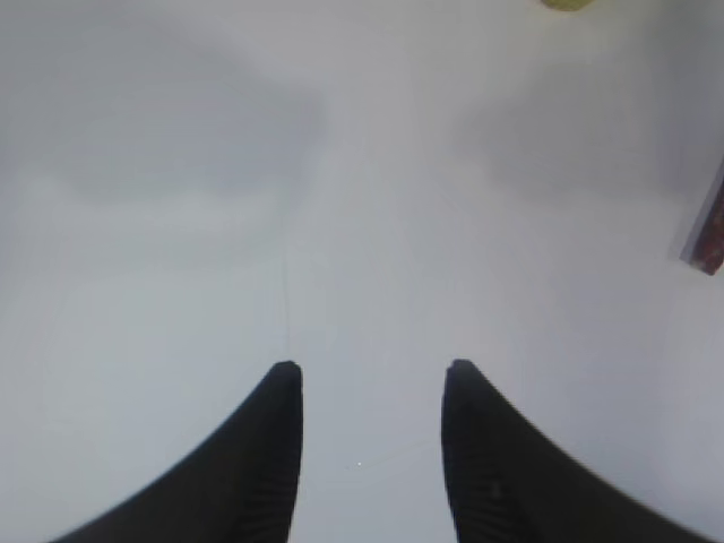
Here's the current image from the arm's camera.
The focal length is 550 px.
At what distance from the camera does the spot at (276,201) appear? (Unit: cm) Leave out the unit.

25.3

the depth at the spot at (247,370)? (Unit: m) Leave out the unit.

0.262

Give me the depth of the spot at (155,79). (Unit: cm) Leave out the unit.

24.2

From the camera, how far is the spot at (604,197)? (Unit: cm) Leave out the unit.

26.5

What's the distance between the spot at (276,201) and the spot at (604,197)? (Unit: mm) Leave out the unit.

154

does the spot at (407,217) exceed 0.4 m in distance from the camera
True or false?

false

